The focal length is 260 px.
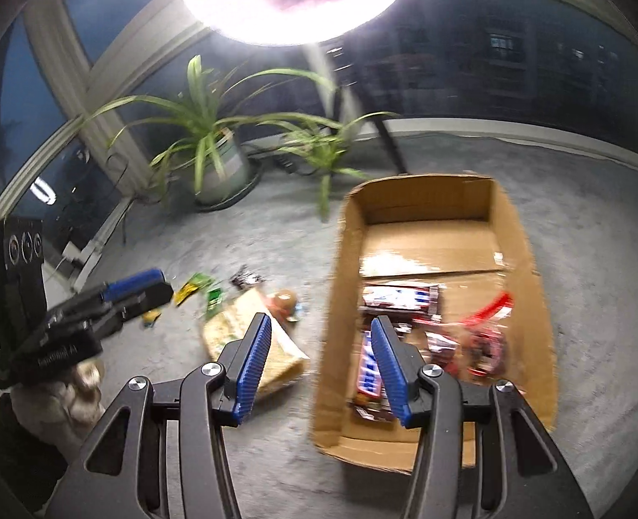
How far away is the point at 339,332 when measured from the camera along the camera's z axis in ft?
0.666

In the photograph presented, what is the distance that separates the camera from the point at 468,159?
0.337m

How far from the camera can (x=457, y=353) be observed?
164 mm

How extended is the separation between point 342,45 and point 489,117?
32.4 centimetres

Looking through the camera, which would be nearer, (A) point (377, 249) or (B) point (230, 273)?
(A) point (377, 249)

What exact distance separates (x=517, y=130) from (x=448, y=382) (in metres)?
0.509

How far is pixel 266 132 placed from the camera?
52.6 cm

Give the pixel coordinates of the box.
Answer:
(538, 309)

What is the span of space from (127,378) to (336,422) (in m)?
0.326

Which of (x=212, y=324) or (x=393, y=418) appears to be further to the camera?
(x=212, y=324)

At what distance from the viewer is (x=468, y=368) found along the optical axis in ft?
0.511

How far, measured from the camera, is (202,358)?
10.67 inches

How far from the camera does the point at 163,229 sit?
0.485 metres

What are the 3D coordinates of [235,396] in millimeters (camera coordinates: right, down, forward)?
(-26, 42, 69)

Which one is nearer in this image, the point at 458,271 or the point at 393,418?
the point at 393,418

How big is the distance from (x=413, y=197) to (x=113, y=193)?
35.93 inches

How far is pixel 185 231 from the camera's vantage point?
445 mm

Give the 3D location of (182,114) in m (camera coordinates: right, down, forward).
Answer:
(-0.222, -0.234, 0.325)
